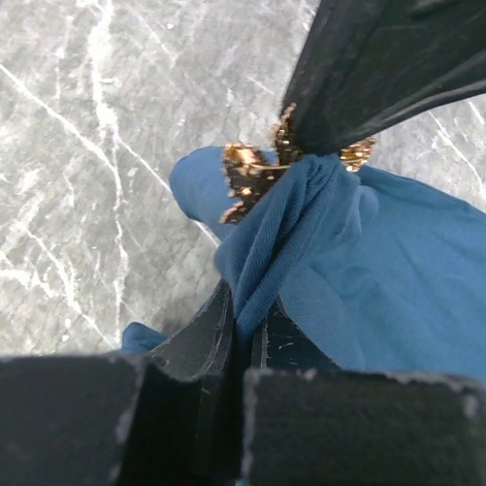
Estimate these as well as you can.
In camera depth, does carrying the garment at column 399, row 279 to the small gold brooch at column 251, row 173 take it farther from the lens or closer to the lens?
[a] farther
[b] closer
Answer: [b]
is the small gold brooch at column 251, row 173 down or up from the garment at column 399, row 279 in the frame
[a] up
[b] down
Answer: [a]
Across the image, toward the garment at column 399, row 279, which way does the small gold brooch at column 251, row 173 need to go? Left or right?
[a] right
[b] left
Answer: [a]
